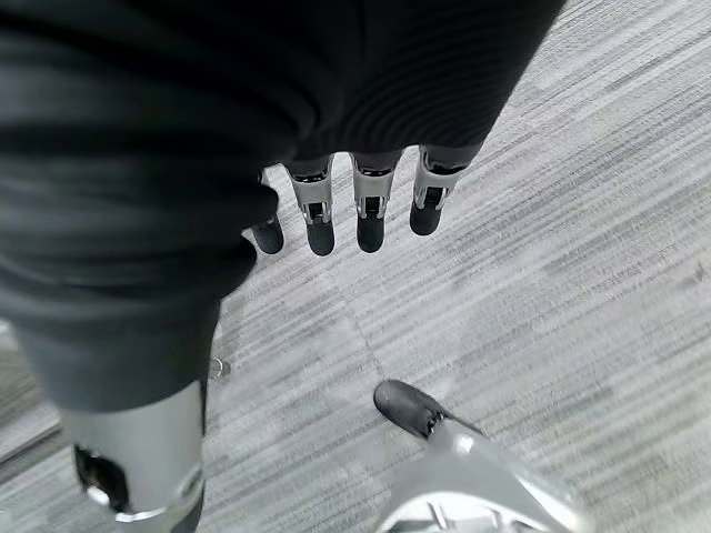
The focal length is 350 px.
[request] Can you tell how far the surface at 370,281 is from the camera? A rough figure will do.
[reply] about 65 centimetres
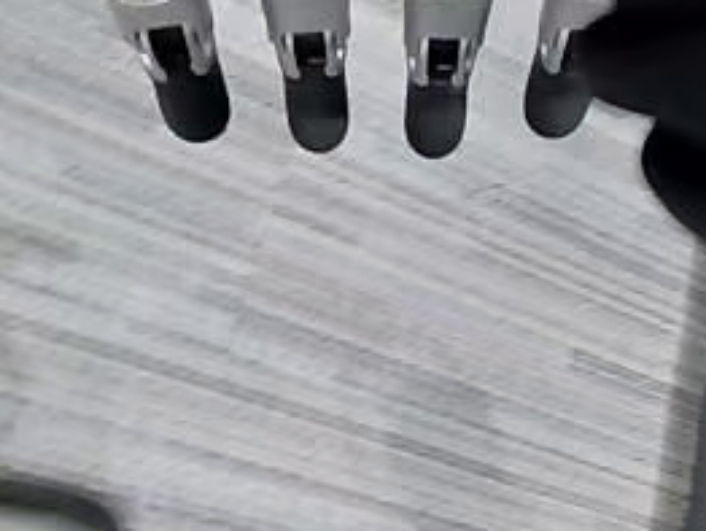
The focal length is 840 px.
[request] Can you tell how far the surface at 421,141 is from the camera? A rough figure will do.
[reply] about 20 centimetres
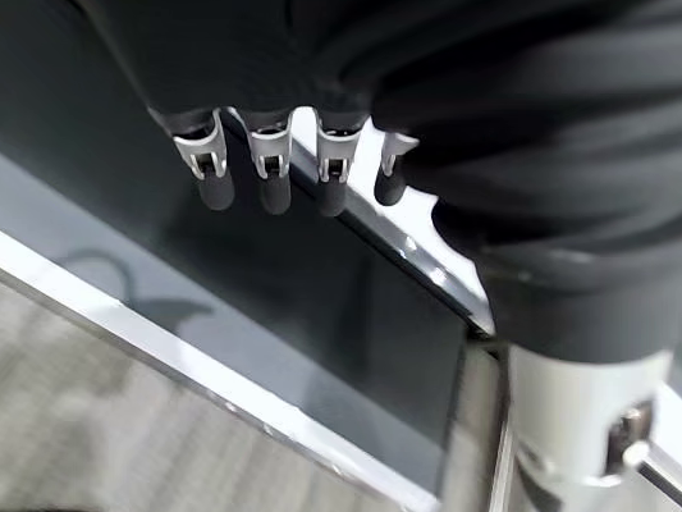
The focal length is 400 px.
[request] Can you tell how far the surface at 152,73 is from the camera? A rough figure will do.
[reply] about 8 centimetres
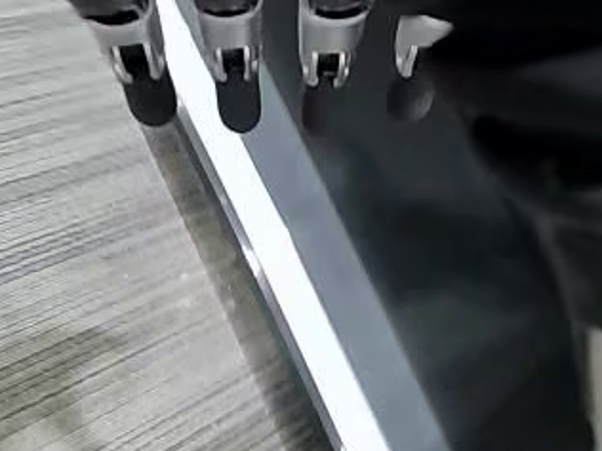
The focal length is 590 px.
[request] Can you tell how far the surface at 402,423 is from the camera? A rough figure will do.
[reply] about 56 centimetres
